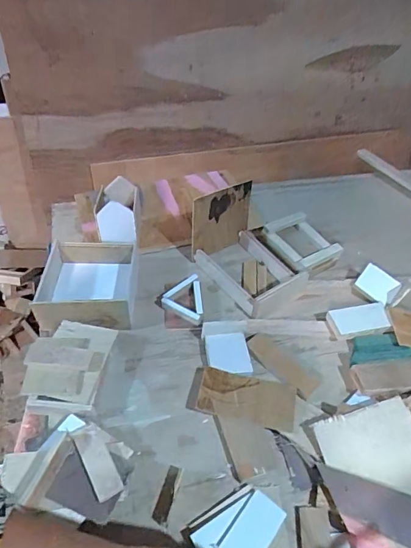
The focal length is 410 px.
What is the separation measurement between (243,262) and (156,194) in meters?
0.25

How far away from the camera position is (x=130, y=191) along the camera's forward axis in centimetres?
76.6

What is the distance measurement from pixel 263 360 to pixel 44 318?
339mm

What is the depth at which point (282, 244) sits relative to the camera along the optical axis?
0.78 metres

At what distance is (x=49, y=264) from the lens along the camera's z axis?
0.71 meters

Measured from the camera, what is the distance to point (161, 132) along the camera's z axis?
1.24m

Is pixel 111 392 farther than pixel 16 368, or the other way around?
pixel 16 368

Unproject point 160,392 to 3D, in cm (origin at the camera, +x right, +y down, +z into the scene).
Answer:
(-6.4, 17.0, 58.5)

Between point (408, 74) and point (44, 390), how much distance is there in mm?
1445

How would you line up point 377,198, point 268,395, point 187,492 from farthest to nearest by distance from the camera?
point 377,198 > point 268,395 > point 187,492

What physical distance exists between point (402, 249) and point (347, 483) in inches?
18.62

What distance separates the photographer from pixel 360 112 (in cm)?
143.4

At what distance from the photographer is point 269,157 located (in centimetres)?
140.1

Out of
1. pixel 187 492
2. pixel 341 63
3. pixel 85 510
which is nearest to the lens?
pixel 85 510

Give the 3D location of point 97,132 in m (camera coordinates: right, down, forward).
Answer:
(-0.311, -0.405, 1.171)

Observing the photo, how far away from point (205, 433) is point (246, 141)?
3.374ft

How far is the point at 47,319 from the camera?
2.047ft

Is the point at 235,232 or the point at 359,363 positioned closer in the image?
the point at 359,363

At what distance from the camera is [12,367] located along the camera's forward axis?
1371mm

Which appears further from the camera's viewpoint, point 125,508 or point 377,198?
point 377,198

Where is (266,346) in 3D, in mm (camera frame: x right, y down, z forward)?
(95, 114, 638)

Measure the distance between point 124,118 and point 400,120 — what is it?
99.2cm

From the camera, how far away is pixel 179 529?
1.546ft
